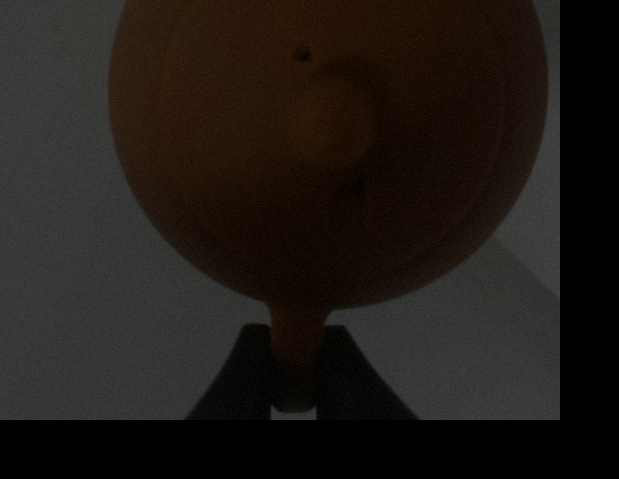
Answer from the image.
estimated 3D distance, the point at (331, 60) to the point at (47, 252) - 33.5 cm
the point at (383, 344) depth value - 38.3 cm
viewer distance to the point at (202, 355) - 39.7 cm
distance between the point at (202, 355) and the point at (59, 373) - 9.8 cm
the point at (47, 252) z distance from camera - 37.1 cm
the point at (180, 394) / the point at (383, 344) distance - 15.1 cm
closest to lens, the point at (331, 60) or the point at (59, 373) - The point at (331, 60)
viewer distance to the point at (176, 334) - 39.3 cm
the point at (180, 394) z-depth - 40.2 cm
